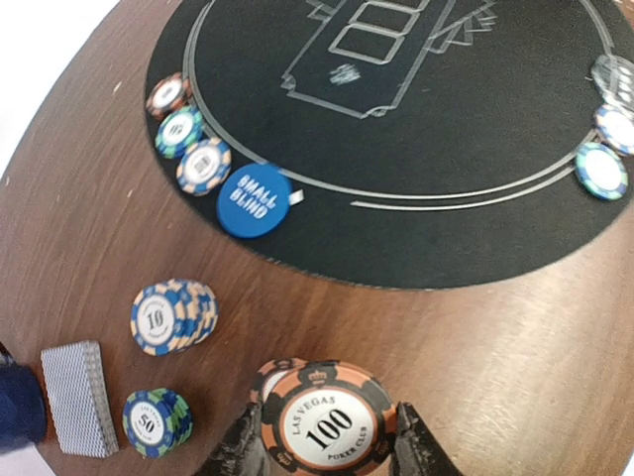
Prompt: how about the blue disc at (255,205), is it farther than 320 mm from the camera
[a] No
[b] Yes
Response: a

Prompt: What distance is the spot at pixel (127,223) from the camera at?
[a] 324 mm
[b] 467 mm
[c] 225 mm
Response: c

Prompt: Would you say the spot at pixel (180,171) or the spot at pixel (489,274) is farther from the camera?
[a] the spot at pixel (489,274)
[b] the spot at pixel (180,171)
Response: b

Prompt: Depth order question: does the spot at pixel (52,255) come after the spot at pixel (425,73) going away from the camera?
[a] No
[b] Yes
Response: b

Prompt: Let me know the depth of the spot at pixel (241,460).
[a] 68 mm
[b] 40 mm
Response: a

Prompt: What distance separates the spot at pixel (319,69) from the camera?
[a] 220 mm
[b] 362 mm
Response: a

